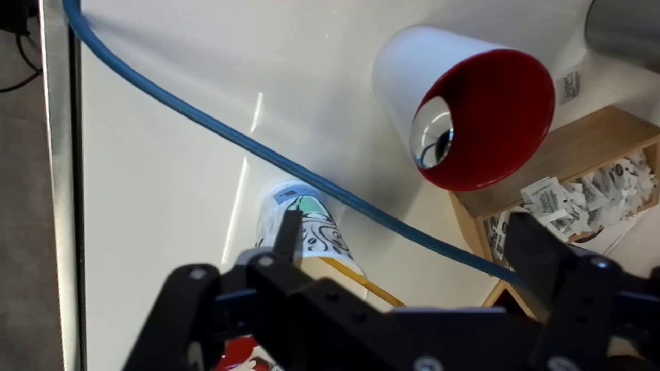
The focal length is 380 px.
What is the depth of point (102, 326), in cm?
40.6
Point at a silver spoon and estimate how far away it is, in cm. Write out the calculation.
Pixel: (431, 130)
Edges: (431, 99), (431, 167)
Apparent size = 167 - 99 = 68 px
True size: about 3.8 cm
Distance from the camera = focal length * true size / apparent size = 380 * 3.8 / 68 = 21.2 cm
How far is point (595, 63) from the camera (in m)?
0.343
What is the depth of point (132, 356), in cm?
7.9
